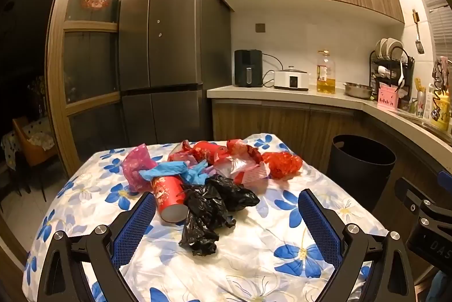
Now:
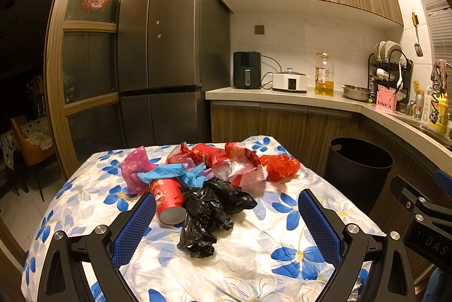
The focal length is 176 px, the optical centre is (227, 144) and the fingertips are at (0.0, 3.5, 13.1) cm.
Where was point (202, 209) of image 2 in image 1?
[204, 206]
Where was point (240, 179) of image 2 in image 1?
[243, 176]
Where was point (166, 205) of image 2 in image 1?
[168, 202]
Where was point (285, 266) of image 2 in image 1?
[288, 264]
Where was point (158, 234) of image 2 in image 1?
[160, 232]
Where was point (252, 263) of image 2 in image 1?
[255, 261]
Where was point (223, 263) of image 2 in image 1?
[226, 261]
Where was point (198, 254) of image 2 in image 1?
[200, 251]
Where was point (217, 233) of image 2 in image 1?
[220, 230]
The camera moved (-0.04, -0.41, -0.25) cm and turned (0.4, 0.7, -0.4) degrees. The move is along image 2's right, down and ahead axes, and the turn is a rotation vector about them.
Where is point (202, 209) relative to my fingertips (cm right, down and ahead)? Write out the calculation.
Same point in image 1: (204, 206)
Lens distortion: small
Corrected for the turn = (204, 206) rotated by (-0.4, -0.7, 0.4) degrees = (201, 207)
Shift in y = 207 − 209 = -2 px, too small to triangulate
Depth by eye ≈ 25.2 cm
Right of the camera ≈ -3.7 cm
Down from the camera ≈ 9.8 cm
Offset = (right, down, depth) − fingertips = (-3.7, 9.8, 25.2) − (0.0, 3.5, 13.1) = (-3.7, 6.3, 12.1) cm
Is that point where the fingertips would close? no
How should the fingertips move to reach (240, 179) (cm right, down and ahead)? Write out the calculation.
Same point in image 1: (243, 176)
Lens distortion: small
Corrected for the turn = (243, 176) rotated by (-0.4, -0.7, 0.4) degrees = (241, 177)
Shift in y = 177 − 179 = -2 px, too small to triangulate
Depth by eye ≈ 34.7 cm
Right of the camera ≈ 2.7 cm
Down from the camera ≈ 7.0 cm
Offset = (right, down, depth) − fingertips = (2.7, 7.0, 34.7) − (0.0, 3.5, 13.1) = (2.7, 3.5, 21.6) cm
Is that point where the fingertips would close? no
